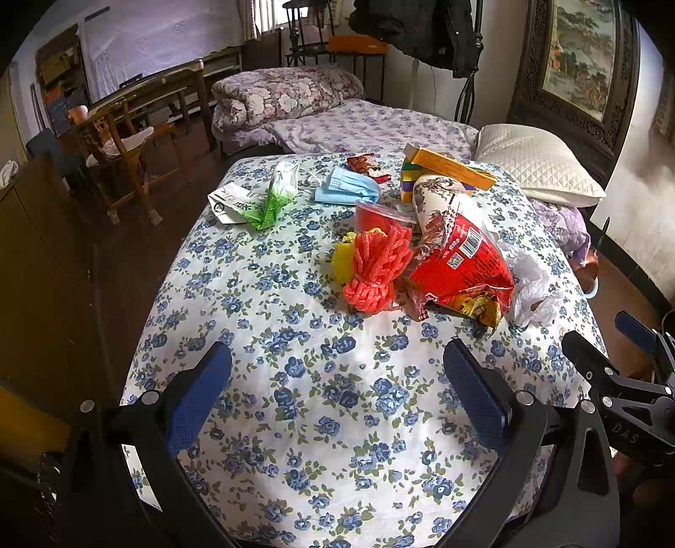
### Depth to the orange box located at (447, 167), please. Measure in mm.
Approx. 232 mm.

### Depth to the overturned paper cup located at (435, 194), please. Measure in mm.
Approx. 234 mm.

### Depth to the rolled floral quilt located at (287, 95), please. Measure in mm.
Approx. 1040 mm.

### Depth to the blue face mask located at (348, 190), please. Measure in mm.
Approx. 290 mm.

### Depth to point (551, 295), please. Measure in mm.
Approx. 168 mm.

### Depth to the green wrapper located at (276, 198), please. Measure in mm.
Approx. 230 mm.

